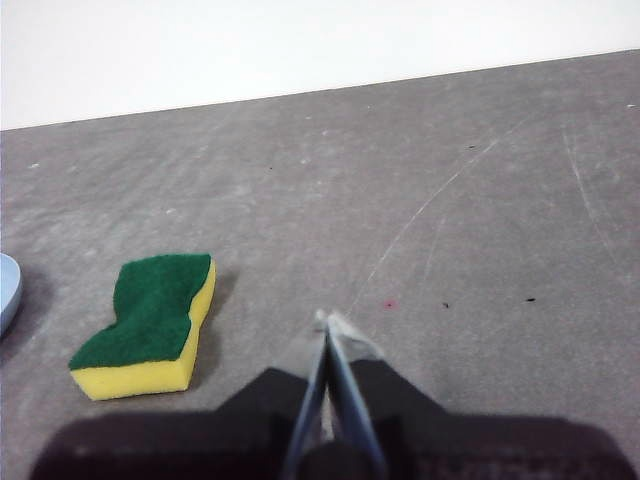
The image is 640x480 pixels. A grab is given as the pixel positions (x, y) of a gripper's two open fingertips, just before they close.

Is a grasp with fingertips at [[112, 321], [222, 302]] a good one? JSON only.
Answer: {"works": true}

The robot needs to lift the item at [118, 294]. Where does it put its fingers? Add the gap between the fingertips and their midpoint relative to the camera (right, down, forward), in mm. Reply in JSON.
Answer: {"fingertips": [[106, 323], [220, 327]], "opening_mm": 89, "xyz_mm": [-115, 60, 313]}

